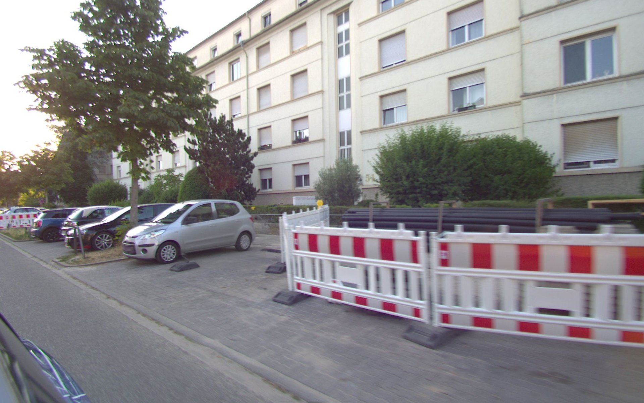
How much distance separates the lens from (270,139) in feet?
80.9

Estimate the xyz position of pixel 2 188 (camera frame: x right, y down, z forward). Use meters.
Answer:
(-30.01, -1.10, 31.98)

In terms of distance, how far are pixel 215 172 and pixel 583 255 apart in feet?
65.3

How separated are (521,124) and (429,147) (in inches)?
230

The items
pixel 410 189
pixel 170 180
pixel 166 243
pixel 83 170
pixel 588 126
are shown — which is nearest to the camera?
pixel 166 243

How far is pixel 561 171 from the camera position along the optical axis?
40.1 feet

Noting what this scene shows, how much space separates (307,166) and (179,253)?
14.5 meters

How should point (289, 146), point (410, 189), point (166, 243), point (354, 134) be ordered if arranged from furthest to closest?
point (289, 146)
point (354, 134)
point (410, 189)
point (166, 243)

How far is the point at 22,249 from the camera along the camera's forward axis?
13123 mm

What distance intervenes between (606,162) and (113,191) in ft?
140

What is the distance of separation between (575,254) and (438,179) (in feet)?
25.1

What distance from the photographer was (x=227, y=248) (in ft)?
28.4

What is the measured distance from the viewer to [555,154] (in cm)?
1242

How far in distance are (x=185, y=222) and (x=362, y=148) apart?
13.0m

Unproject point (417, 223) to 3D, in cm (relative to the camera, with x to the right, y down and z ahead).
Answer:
(244, 55, 812)

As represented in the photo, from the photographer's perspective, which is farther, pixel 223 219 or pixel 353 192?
pixel 353 192

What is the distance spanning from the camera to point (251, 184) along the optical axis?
1023 inches

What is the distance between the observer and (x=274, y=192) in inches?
948

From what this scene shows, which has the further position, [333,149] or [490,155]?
[333,149]

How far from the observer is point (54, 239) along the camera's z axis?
14.5m

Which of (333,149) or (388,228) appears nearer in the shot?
(388,228)

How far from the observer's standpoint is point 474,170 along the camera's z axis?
11021 mm

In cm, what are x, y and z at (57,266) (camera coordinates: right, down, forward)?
(-683, 170, 882)
